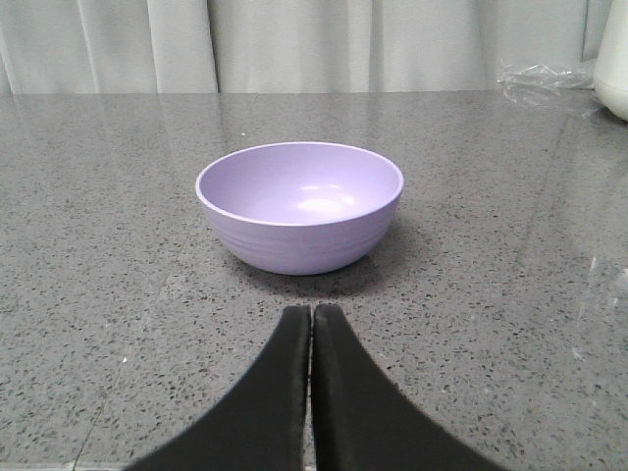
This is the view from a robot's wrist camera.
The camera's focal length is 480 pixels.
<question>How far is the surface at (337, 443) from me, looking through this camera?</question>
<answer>6.5 cm</answer>
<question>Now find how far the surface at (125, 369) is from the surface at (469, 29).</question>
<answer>68.2 cm</answer>
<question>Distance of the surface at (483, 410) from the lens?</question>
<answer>22.5 cm</answer>
